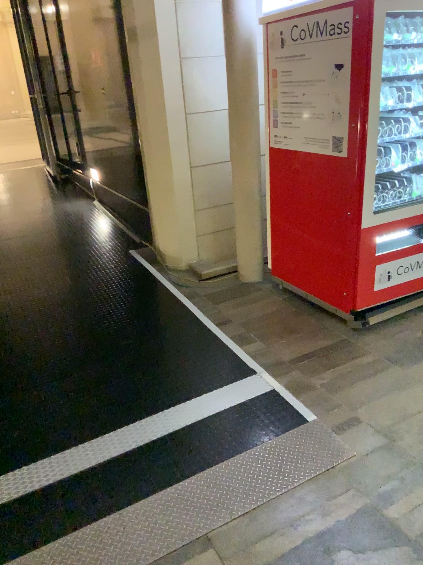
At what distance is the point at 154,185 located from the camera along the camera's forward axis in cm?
391

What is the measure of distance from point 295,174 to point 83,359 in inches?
69.7

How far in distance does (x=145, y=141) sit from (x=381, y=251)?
2055 millimetres

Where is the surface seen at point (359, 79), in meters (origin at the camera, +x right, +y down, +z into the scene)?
(0.76, -1.00, 2.38)

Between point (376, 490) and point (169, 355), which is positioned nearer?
point (376, 490)

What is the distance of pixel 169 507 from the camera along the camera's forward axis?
5.88 ft

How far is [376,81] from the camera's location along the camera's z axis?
2408mm

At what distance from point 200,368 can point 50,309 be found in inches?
49.7

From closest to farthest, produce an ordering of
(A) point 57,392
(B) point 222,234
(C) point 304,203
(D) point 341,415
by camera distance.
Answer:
(D) point 341,415, (A) point 57,392, (C) point 304,203, (B) point 222,234

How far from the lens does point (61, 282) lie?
357cm

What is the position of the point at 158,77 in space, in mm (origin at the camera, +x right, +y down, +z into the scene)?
(-386, -1478, 3477)

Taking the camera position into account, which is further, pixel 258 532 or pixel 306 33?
pixel 306 33

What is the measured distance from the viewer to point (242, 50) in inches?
125

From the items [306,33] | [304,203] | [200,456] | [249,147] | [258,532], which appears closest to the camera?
[258,532]

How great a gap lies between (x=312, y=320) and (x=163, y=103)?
197 centimetres

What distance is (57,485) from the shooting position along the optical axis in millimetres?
1911

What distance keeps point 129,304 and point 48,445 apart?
1294 mm

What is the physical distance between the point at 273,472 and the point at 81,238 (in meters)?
3.08

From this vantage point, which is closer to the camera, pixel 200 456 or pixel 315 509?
pixel 315 509

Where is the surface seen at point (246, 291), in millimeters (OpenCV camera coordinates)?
(277, 115, 3578)

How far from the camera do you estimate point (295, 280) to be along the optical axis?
336cm

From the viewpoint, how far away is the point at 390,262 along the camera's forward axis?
289 cm

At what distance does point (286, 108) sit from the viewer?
117 inches
